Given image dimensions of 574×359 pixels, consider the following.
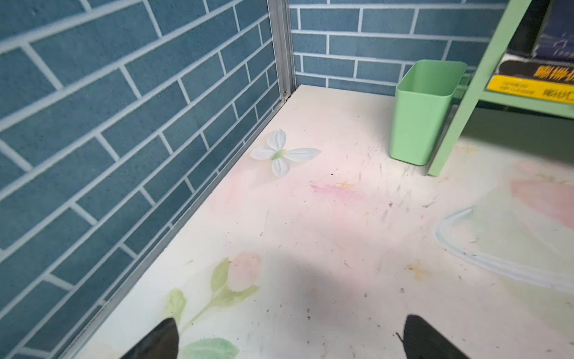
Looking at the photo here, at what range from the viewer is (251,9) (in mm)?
432

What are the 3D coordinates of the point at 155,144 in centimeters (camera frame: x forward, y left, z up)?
(33.3, 18.6, 4.6)

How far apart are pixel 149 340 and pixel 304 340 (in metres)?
0.176

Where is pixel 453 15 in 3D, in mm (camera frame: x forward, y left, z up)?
(374, -265, 243)

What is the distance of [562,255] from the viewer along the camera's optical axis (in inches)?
9.30

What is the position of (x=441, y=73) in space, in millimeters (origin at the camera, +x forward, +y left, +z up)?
(318, -213, 134)

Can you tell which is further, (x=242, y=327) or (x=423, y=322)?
(x=242, y=327)

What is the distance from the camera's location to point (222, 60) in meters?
0.405

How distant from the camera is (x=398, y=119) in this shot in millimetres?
303

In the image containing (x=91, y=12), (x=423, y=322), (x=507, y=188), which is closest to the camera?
(x=423, y=322)

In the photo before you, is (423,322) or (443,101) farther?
(443,101)

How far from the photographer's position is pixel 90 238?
0.284 metres

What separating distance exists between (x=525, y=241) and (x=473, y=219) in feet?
0.168

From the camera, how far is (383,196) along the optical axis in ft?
1.011

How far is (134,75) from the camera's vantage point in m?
0.289

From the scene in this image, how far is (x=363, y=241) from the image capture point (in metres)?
0.270

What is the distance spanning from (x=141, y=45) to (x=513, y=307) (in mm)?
481

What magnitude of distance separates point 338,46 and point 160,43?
0.344m

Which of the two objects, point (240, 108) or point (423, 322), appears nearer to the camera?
point (423, 322)

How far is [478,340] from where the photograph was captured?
197 millimetres

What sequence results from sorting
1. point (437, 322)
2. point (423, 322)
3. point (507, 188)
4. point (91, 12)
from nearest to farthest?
point (423, 322)
point (437, 322)
point (91, 12)
point (507, 188)

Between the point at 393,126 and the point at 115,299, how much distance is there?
0.397 metres

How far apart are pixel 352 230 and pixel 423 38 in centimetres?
35.7
